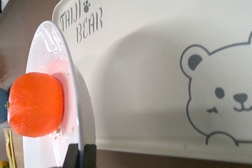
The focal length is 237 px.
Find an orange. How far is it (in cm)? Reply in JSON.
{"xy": [35, 104], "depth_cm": 22.8}
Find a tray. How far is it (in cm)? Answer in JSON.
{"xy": [177, 17], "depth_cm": 24.5}
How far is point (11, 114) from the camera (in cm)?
23.1
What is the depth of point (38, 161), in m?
0.272
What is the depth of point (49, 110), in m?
0.232
